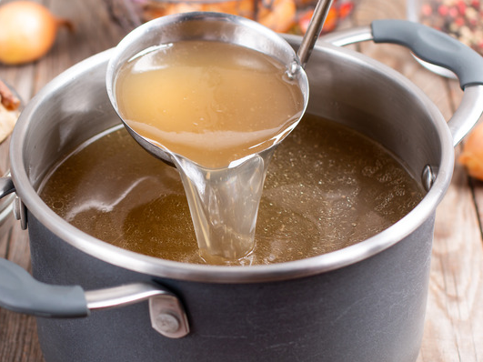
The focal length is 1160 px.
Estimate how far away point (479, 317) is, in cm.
83.3
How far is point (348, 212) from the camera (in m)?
0.766
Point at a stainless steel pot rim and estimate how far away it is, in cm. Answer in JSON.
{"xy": [232, 272], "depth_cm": 62.5}
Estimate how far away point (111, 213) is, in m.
0.777
